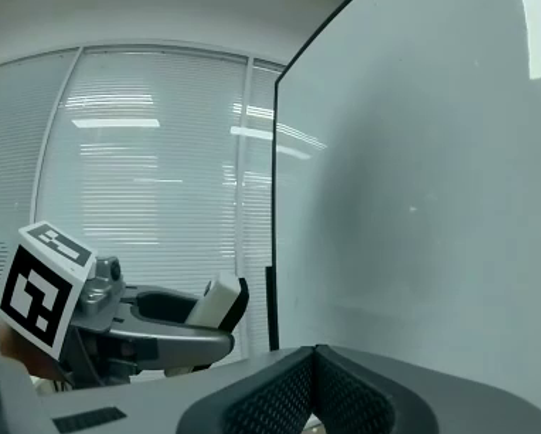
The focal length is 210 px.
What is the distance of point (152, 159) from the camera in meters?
1.050

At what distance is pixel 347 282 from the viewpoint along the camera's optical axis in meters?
0.300

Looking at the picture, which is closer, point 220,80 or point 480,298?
point 480,298

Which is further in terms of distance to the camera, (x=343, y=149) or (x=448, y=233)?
(x=343, y=149)

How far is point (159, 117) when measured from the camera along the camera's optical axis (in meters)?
1.072

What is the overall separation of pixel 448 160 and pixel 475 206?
0.188ft

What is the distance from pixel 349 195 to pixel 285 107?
375mm

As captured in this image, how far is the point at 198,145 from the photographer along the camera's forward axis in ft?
3.592

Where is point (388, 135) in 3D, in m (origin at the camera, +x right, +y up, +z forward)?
(0.151, 0.112, 0.245)

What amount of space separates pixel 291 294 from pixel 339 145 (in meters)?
0.336

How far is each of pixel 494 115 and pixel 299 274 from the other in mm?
416

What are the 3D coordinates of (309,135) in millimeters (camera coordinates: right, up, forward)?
(77, 173, 435)

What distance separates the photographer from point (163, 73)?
1.091 metres

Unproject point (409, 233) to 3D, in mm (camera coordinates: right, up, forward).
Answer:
(158, -17, 208)

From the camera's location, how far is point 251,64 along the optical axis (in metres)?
1.173

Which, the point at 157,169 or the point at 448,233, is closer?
the point at 448,233

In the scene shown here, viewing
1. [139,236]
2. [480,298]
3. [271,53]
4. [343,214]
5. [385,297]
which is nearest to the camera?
[480,298]

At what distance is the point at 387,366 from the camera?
0.218 ft

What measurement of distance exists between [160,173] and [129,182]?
6.48 inches

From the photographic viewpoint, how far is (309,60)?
46.3cm

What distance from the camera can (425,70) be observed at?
0.191m

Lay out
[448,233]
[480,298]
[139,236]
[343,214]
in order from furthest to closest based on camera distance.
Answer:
[139,236] > [343,214] > [448,233] > [480,298]

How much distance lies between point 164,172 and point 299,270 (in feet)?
2.990
